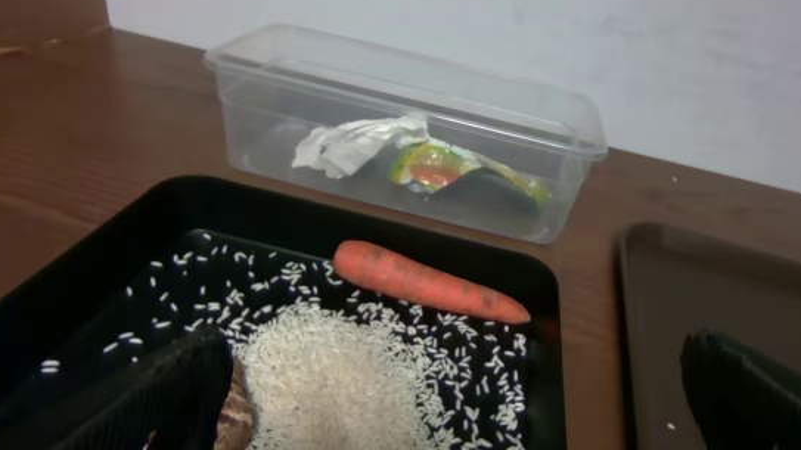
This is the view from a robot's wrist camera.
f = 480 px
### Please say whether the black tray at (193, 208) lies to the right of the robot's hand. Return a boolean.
False

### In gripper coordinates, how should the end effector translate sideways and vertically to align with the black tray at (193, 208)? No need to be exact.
Left: 18 centimetres / down: 9 centimetres.

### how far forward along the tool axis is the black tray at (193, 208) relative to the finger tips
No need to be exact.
22 centimetres.

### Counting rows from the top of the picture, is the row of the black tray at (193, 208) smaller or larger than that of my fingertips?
Smaller.

